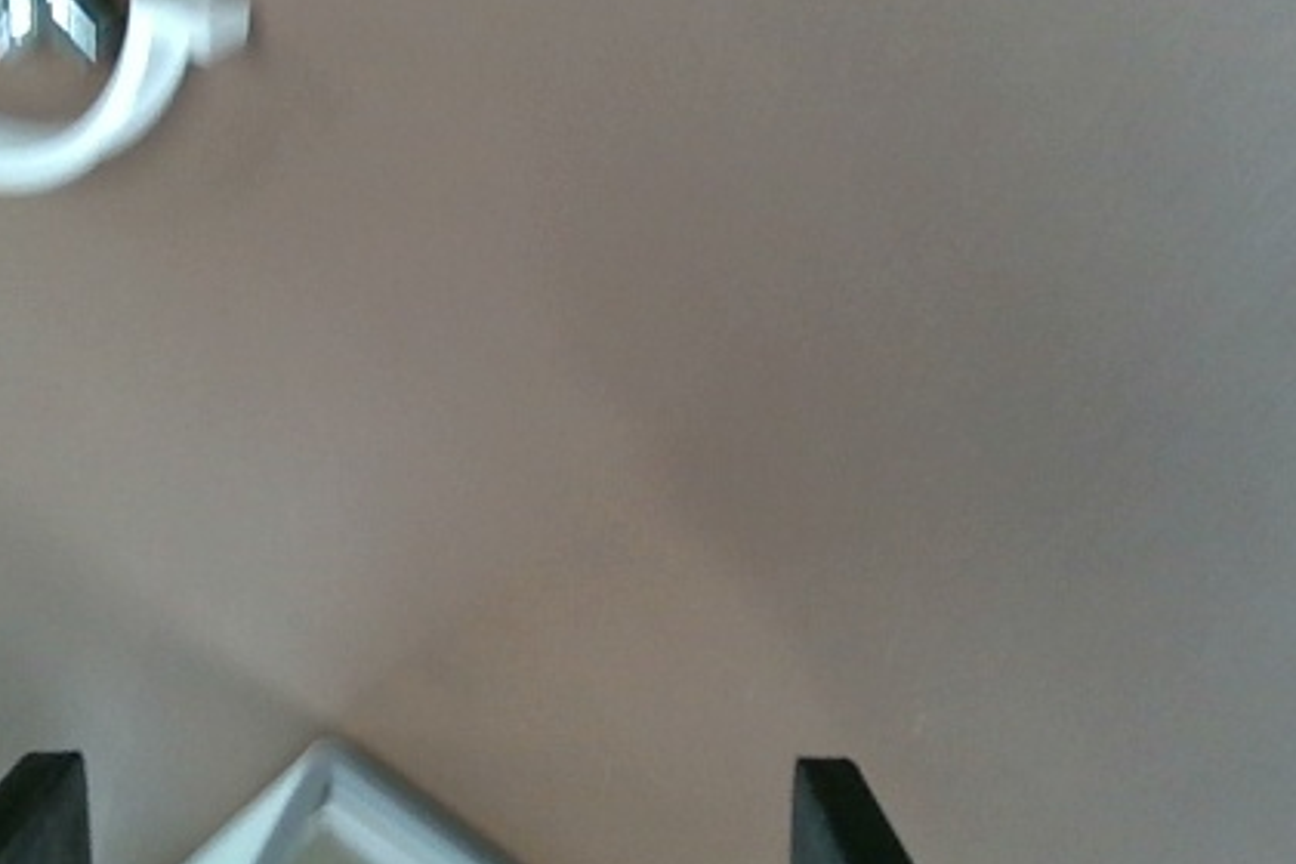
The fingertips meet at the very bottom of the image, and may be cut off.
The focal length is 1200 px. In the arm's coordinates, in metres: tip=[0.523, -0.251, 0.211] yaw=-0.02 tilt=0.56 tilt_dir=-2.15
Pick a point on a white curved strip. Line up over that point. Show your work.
White curved strip: pixel (186, 20)
Going straight down, the gripper lands at: (712, 207)
Offset right in the picture ~ -0.150 m
Offset up in the picture ~ 0.048 m
Picture right, in the arm's axes = (cos(yaw), sin(yaw)) = (cos(-0.02), sin(-0.02)) = (1.000, -0.020)
Picture up, in the arm's axes = (-sin(yaw), cos(yaw)) = (0.020, 1.000)
Move = offset right * picture right + offset up * picture up = -0.150 * (1.000, -0.020) + 0.048 * (0.020, 1.000) = (-0.149, 0.051) m
New position = tip + move = (0.523, -0.251) + (-0.149, 0.051) = (0.374, -0.200) m
Distance to move = sqrt((-0.149)**2 + 0.051**2) = 0.157 m
Lined up before the move (within 0.02 m)? 0.157 >= 0.02, so no
